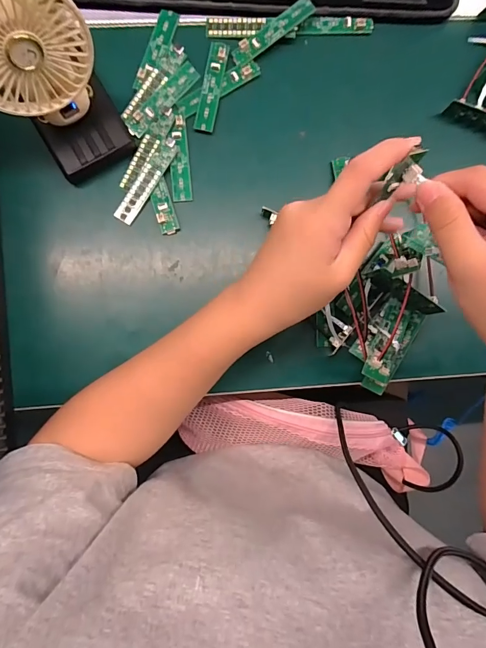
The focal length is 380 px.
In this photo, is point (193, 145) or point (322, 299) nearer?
point (322, 299)

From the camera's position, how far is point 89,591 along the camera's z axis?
0.627 feet

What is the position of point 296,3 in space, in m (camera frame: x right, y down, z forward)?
(0.049, -0.291, 0.343)

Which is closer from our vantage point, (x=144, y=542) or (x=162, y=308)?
(x=144, y=542)

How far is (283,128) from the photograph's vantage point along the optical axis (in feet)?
1.166

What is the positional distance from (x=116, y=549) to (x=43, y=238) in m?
0.267

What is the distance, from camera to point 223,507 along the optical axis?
0.259 meters

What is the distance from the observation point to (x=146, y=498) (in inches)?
10.61

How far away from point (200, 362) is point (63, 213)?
8.08 inches

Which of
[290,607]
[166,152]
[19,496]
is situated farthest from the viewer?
[166,152]

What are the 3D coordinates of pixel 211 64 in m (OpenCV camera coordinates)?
(-0.030, -0.241, 0.349)

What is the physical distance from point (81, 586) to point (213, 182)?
31.4cm

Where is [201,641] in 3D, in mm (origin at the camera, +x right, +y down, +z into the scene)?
(-21, 159, 188)

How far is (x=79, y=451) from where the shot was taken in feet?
0.924

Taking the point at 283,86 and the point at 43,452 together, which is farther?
the point at 283,86

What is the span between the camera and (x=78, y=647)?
0.548 feet

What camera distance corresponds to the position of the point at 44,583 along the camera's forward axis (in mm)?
192

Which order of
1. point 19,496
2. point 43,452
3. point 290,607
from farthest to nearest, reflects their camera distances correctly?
point 43,452 → point 19,496 → point 290,607

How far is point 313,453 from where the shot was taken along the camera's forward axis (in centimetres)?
37.9

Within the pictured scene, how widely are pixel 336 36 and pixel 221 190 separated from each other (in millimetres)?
191

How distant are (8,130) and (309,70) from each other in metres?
0.284

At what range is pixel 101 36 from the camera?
371 mm

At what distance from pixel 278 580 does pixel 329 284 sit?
179mm
